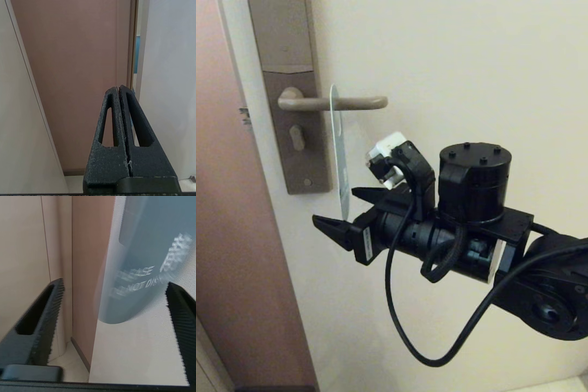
(1) Checking: how far is point (29,36) from my camera right now, in inches? Digits only.
Solution: 19.2
(2) am i right that point (18,32) is further from camera than point (91,112)
Answer yes or no.
Solution: No
(3) Work out which of point (81,108) and point (51,52) is closer to the camera.
Solution: point (51,52)
(4) How far away from the viewer does point (185,153) sit, in inches? Digits only.
Solution: 27.6
(5) Let me know the depth of point (138,59). I need it in inches. Digits only.
Solution: 17.1
(6) How far is point (91,112) away from point (138,59), in inches? Digits only.
Solution: 11.6
(7) Using depth, how far is point (29,36) from point (81,108), in inches? Digits only.
Solution: 11.3
(8) So how far is point (51,52) from point (185,153), in inches? Digits only.
Solution: 24.9
